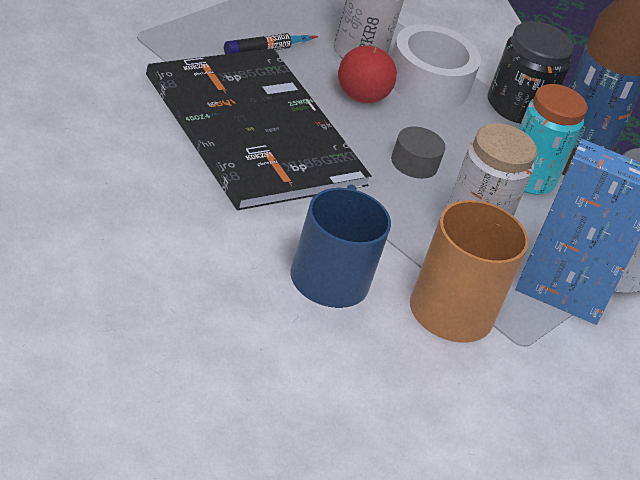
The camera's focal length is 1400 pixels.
Give me the range from the camera to the surface at column 598, row 172.
Answer:
1.33 metres
Give me the range from the camera to the mug at pixel column 464, row 280.
Answer:
1.32 metres
Give me the range from the camera to the book at pixel column 256, row 127.
Answer:
1.53 metres
